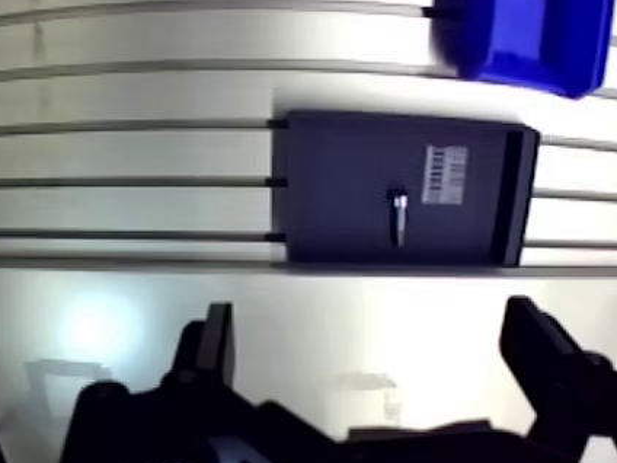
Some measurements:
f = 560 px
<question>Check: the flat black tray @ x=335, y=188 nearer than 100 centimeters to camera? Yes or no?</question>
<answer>Yes</answer>
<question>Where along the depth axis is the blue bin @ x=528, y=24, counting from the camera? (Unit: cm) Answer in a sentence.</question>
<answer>Relative to the camera, the blue bin @ x=528, y=24 sits at a depth of 42.8 centimeters.</answer>
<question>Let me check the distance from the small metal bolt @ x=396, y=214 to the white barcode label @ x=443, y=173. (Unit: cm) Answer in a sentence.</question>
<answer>The vector from the small metal bolt @ x=396, y=214 to the white barcode label @ x=443, y=173 has a length of 5.4 centimeters.</answer>
